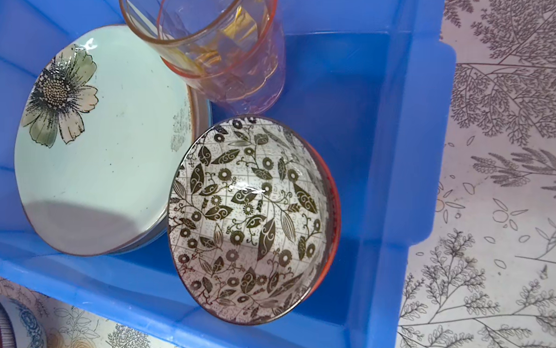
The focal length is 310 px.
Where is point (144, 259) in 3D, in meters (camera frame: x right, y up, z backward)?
(-0.126, -0.075, -0.271)

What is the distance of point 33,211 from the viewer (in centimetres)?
25.7

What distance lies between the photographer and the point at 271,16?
0.605ft

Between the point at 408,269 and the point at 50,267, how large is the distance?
0.859 feet

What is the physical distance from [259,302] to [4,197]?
0.917 ft

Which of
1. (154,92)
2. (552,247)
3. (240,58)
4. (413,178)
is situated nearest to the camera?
(413,178)

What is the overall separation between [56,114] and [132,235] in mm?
158

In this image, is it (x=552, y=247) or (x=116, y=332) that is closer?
(x=552, y=247)

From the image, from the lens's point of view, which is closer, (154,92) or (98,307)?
(98,307)

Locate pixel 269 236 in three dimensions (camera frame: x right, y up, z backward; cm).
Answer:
(-0.8, -4.3, -22.8)

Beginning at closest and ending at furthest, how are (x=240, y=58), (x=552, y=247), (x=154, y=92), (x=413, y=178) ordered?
(x=413, y=178) → (x=240, y=58) → (x=552, y=247) → (x=154, y=92)

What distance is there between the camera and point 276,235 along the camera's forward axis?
0.226 meters

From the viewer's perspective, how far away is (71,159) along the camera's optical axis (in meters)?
0.275

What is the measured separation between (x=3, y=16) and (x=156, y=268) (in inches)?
10.43

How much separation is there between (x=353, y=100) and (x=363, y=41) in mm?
45

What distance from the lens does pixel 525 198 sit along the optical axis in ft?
0.782

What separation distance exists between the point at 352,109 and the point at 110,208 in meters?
0.220

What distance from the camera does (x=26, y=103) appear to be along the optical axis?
0.284 m

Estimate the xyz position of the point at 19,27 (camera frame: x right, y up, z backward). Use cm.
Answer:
(-25.4, 13.6, -27.4)

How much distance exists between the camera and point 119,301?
0.563 feet

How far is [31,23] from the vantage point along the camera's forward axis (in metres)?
0.284

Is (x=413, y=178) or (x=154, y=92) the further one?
(x=154, y=92)

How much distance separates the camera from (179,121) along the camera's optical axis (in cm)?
25.4
